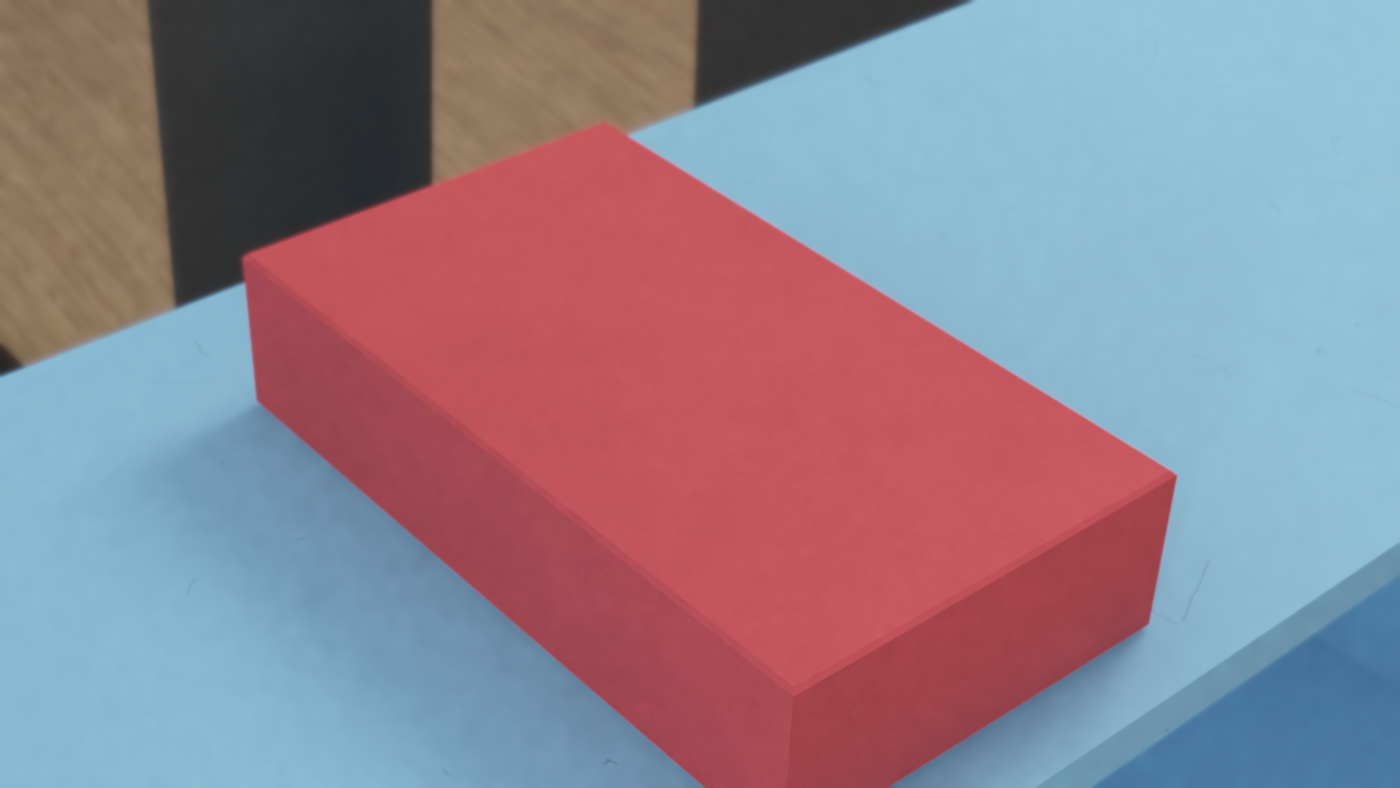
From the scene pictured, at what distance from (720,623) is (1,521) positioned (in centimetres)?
13.8

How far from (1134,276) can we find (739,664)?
177mm

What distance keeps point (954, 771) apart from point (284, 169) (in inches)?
15.01

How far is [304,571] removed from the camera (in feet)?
1.25

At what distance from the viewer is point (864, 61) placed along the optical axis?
541 millimetres

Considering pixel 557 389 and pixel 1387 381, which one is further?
pixel 1387 381

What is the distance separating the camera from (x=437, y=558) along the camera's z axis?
0.39 meters

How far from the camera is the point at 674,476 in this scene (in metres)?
0.35

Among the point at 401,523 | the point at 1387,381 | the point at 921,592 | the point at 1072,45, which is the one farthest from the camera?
the point at 1072,45

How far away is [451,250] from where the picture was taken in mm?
405

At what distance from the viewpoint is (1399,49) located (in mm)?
555

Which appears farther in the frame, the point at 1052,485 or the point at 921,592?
the point at 1052,485

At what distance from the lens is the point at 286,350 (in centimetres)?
40.2

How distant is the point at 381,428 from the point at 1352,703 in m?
0.39

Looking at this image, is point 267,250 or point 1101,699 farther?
point 267,250

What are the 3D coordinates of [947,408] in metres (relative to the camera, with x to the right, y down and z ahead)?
(0.040, 0.002, 0.371)

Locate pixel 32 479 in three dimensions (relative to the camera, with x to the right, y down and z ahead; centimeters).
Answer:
(-11.6, 1.5, 40.0)

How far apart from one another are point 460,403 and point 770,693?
0.259 feet

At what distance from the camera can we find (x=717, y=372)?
37.7cm

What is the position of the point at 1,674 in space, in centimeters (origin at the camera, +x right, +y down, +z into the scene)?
(-10.9, 4.4, 36.0)

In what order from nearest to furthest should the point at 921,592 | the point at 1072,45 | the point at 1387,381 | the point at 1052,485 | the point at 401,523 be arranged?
the point at 921,592
the point at 1052,485
the point at 401,523
the point at 1387,381
the point at 1072,45

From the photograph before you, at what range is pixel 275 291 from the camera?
397mm

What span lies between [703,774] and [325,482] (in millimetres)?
98
